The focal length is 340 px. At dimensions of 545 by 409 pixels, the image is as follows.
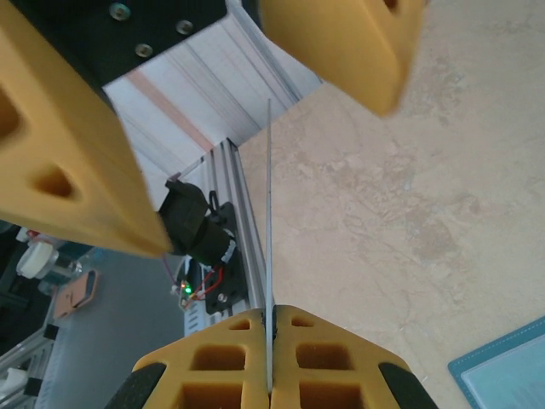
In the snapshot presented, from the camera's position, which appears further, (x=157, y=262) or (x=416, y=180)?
(x=157, y=262)

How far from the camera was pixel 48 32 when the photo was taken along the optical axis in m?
0.08

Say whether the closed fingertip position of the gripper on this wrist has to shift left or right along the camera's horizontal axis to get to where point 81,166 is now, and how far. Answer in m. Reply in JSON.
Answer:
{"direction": "left", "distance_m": 0.029}

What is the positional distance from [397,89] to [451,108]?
1.439 ft

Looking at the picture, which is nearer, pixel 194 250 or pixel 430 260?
pixel 430 260

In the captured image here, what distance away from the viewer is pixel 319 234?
447mm

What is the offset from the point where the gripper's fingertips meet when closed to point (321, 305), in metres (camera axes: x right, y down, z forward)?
(0.058, 0.084, 0.291)

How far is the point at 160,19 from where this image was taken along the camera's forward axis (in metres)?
0.11

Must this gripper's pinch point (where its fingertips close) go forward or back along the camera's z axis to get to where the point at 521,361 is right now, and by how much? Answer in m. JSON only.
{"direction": "forward", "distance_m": 0.157}

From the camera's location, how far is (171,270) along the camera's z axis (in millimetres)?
602

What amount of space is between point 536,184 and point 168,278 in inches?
21.26

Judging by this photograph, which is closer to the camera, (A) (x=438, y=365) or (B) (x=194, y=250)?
(A) (x=438, y=365)

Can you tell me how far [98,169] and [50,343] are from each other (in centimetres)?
85.5

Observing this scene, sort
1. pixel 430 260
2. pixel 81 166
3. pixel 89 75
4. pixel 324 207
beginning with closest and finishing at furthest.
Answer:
pixel 81 166 → pixel 89 75 → pixel 430 260 → pixel 324 207

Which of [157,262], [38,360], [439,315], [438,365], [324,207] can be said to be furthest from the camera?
[38,360]

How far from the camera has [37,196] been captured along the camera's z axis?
0.165ft

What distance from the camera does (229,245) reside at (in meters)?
0.51

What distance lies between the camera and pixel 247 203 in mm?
579

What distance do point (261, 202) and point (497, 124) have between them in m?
0.34

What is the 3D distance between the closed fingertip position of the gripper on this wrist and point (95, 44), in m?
0.10

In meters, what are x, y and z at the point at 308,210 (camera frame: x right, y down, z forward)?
(0.055, 0.011, 0.485)

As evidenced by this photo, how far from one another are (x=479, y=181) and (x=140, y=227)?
388mm

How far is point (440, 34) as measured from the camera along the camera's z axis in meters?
0.53

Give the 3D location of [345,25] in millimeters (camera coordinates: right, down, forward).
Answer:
(15, -35, 65)

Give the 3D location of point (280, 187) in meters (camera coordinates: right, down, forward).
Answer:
(0.016, -0.024, 0.551)

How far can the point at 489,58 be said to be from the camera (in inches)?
17.47

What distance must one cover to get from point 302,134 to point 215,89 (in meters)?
0.23
